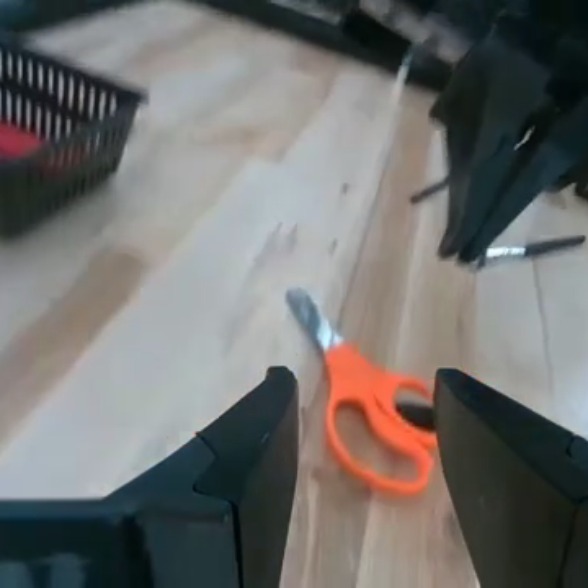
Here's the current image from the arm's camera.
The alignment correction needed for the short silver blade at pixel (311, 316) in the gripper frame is 19 millimeters to the left and 48 millimeters down.
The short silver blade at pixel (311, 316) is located 170 millimeters from the end effector's fingertips.
